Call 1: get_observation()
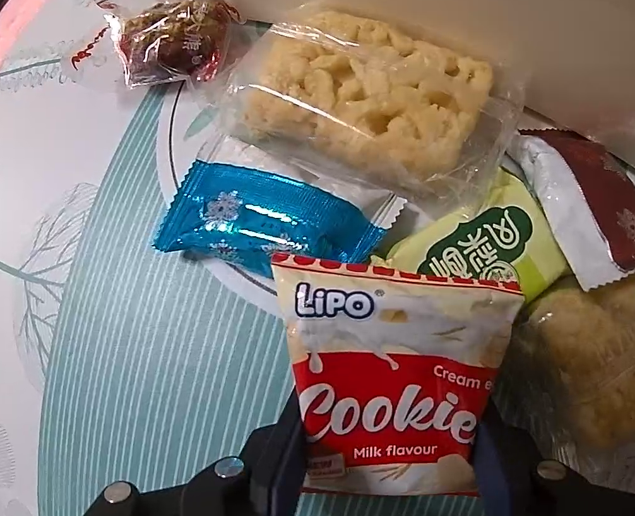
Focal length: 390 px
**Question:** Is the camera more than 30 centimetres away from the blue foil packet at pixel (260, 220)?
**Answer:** no

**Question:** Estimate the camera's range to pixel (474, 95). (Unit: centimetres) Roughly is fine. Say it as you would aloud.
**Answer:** eleven centimetres

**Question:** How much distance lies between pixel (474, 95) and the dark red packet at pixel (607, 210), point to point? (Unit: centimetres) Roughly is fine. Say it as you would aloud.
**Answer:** five centimetres

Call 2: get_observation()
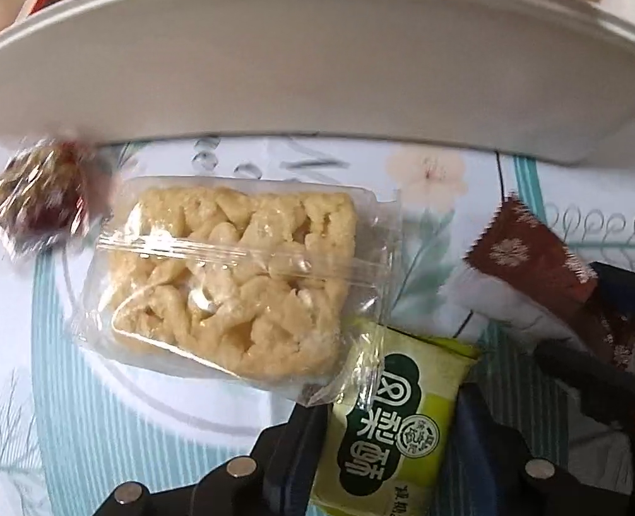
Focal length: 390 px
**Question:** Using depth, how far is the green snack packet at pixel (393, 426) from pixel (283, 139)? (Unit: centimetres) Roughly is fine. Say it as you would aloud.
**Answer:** eleven centimetres

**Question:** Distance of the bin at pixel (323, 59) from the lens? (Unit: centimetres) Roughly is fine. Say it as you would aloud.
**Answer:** ten centimetres

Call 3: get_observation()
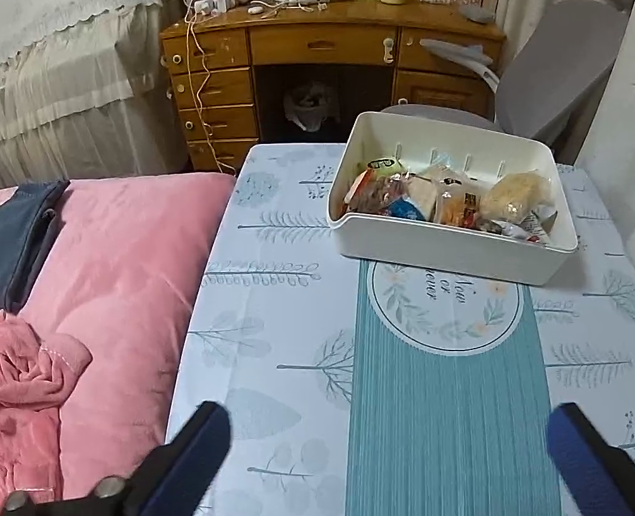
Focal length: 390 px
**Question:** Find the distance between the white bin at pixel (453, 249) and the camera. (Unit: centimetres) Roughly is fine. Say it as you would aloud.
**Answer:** forty-five centimetres

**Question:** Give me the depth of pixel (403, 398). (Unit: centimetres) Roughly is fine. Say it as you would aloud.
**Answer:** thirty-nine centimetres

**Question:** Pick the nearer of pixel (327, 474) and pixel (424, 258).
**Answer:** pixel (327, 474)

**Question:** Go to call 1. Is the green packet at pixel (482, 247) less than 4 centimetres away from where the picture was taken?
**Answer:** no

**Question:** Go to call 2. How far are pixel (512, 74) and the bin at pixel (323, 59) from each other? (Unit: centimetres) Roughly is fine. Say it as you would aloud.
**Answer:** five centimetres

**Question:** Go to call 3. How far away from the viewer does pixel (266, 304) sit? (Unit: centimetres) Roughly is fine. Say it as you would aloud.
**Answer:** forty-eight centimetres

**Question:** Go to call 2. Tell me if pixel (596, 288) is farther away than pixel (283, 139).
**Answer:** no

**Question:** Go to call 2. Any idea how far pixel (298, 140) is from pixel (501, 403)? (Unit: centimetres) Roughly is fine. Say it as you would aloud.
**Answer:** thirteen centimetres

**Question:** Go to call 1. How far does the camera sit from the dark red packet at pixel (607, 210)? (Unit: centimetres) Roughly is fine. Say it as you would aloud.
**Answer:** nine centimetres

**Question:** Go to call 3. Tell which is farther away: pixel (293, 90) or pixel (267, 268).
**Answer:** pixel (293, 90)

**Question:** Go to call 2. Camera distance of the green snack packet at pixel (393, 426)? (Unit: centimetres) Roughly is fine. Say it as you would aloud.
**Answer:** ten centimetres

